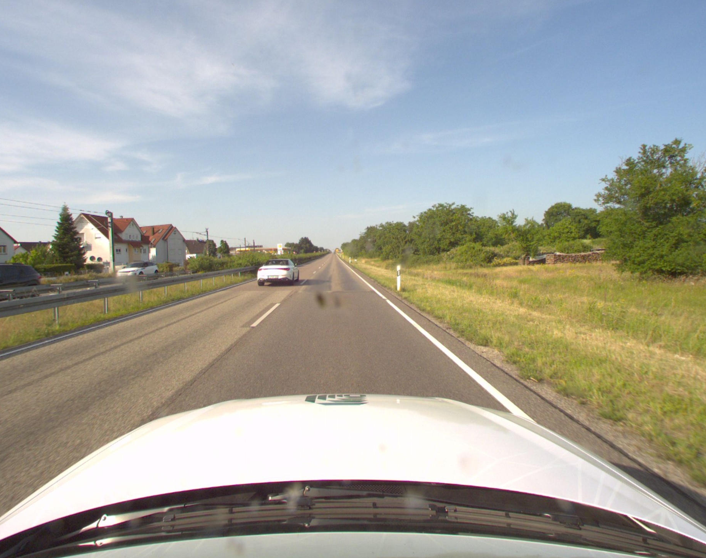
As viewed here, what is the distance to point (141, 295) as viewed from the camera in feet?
41.7

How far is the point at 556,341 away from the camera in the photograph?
6.65 metres

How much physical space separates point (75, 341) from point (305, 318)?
4.66 meters

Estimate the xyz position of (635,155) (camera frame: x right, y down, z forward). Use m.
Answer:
(14.82, -6.49, 20.27)

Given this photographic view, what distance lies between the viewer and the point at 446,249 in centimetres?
6516

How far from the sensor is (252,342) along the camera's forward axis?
664cm

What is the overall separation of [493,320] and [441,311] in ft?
5.16

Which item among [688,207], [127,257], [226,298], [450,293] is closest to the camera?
[226,298]

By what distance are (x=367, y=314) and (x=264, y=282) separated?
8850mm

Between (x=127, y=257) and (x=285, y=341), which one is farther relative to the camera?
(x=127, y=257)

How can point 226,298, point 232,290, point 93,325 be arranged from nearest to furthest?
1. point 93,325
2. point 226,298
3. point 232,290

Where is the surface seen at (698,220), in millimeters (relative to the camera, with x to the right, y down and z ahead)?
(16145, -2786, 18452)

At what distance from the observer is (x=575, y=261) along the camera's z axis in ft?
150

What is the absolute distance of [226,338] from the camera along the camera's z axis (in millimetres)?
7001

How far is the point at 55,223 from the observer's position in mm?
50658

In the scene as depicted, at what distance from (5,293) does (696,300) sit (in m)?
22.5

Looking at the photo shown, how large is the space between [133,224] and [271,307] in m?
77.2

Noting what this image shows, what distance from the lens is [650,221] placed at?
19081mm

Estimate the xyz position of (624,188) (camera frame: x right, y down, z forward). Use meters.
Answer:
(14.23, -4.74, 20.31)

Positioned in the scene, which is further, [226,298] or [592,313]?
[226,298]

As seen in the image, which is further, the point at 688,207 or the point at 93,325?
the point at 688,207

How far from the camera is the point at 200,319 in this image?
912 centimetres

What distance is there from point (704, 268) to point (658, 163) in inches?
273
